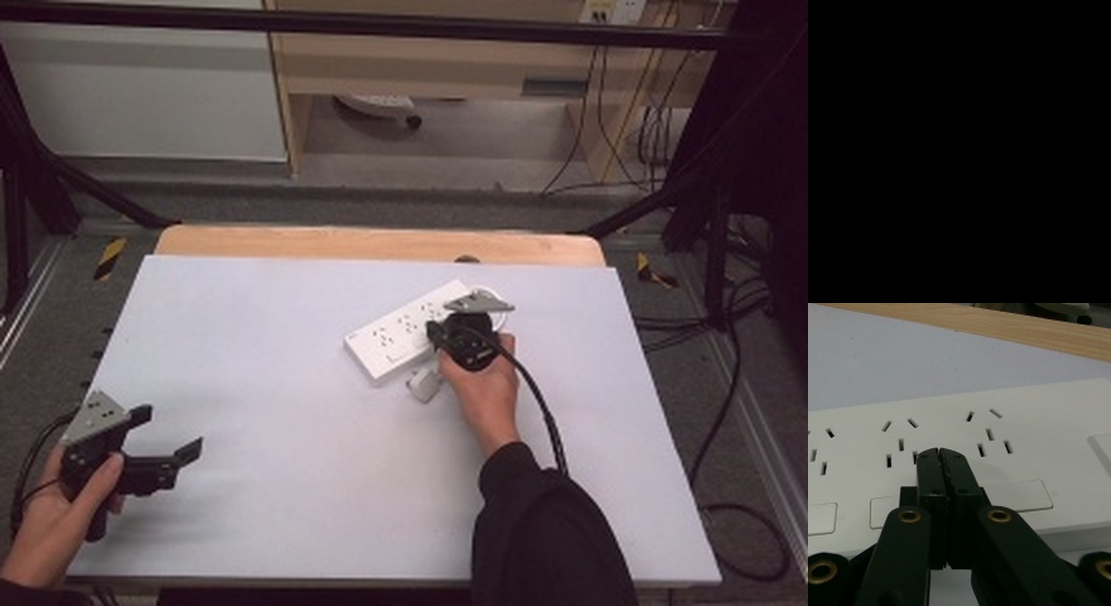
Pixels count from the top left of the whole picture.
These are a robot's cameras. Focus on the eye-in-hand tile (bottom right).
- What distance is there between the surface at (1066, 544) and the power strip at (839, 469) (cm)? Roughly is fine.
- Around 10 centimeters, point to point.
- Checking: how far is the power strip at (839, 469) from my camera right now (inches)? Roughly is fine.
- It's roughly 5 inches from the lens.
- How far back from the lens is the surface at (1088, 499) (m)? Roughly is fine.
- Depth: 0.12 meters.
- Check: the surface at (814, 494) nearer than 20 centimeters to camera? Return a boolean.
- True
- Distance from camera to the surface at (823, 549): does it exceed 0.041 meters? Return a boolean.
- True
